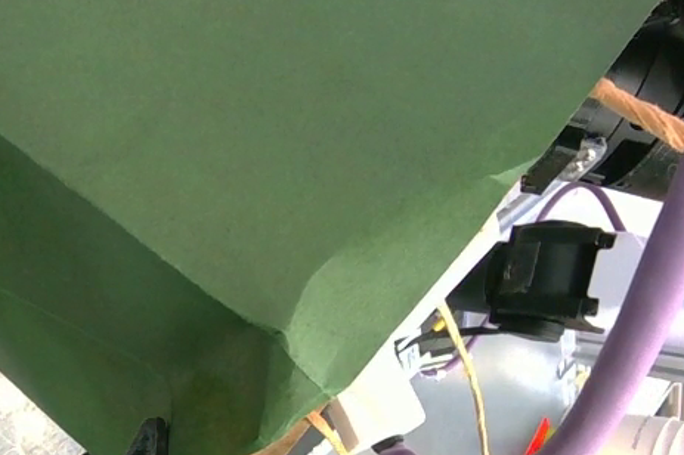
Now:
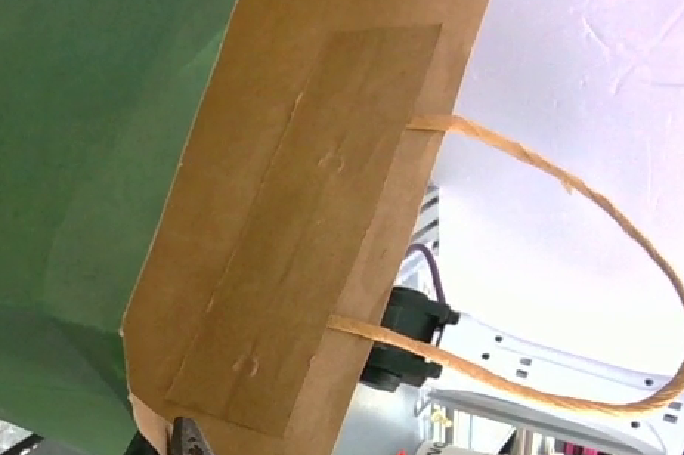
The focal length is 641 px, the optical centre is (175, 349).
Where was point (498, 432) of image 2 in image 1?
[655, 390]
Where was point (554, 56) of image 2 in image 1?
out of view
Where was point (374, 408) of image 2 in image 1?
[512, 371]
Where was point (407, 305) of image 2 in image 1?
[568, 236]
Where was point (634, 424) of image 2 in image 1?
out of view
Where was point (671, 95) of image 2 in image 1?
out of view
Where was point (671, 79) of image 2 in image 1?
out of view
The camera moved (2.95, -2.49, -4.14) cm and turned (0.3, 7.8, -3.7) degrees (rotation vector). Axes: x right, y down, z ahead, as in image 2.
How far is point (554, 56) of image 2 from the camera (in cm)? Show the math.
Match in image 1: out of view, so can't triangulate
Depth by eye ≈ 65.7 cm
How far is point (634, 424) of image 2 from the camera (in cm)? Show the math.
Match in image 1: out of view, so can't triangulate
Depth by eye ≈ 48.4 cm
